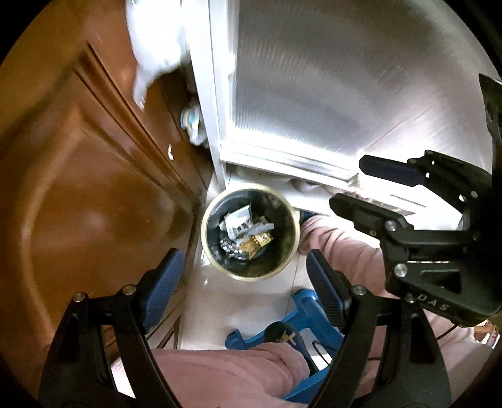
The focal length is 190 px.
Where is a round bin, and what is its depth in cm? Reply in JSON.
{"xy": [265, 201], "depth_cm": 54.1}
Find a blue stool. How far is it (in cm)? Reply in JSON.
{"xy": [309, 315], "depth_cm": 49.3}
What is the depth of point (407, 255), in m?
0.067
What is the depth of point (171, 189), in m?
0.319
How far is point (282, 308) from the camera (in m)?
0.648
